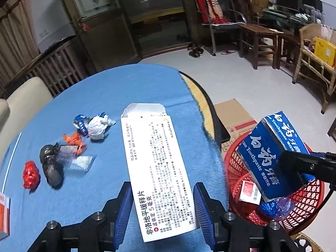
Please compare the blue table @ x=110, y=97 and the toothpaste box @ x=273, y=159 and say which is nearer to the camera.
The nearer one is the toothpaste box.
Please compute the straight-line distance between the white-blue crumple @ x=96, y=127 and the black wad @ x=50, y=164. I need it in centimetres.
That's roughly 13.4cm.
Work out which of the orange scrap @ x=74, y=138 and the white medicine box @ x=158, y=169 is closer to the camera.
The white medicine box sits closer.
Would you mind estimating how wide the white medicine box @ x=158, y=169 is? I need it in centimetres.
Just about 4.5cm.
